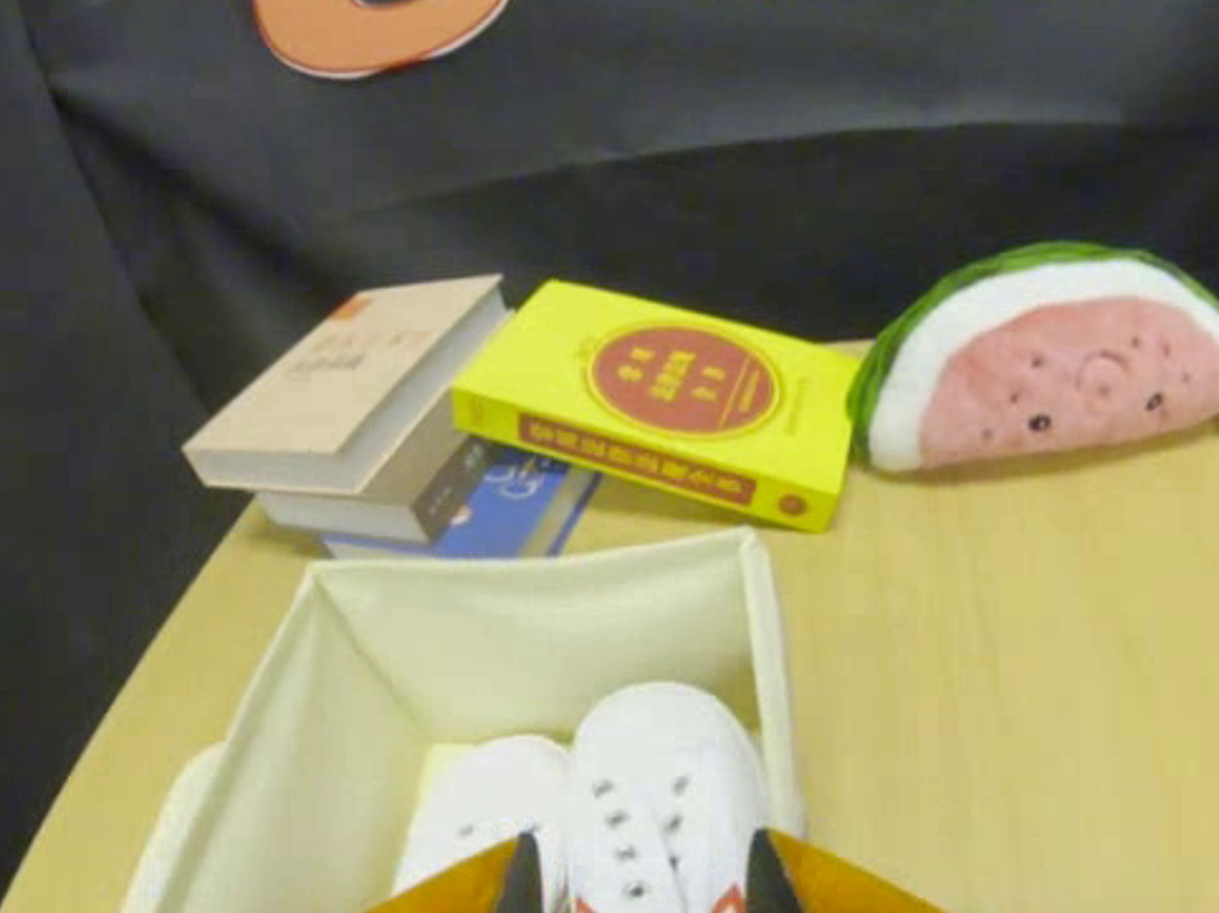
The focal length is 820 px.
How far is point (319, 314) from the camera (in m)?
0.87
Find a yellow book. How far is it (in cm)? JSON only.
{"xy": [686, 400], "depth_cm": 53.1}
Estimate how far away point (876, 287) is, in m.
0.78
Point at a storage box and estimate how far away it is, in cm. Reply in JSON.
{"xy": [438, 653], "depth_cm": 32.8}
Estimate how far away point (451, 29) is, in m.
0.65
